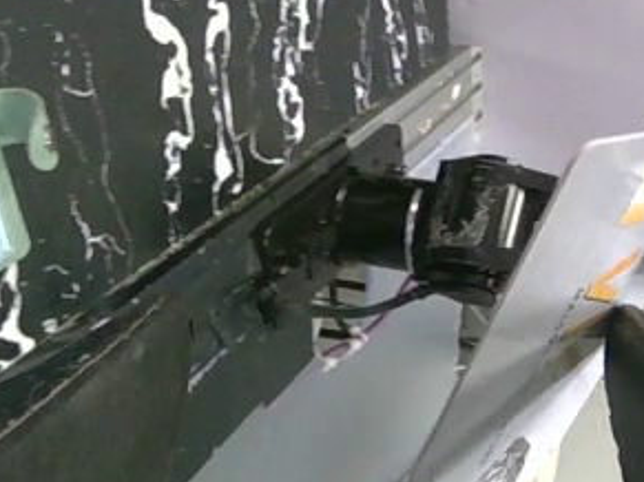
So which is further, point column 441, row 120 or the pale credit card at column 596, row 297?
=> Point column 441, row 120
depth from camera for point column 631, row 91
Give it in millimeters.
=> 747 millimeters
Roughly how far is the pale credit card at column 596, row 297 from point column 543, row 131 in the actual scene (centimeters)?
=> 70.2 centimeters
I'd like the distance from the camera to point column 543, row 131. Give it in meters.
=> 0.807 meters
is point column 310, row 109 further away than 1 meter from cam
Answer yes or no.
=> No
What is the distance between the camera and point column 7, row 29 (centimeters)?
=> 33.2 centimeters
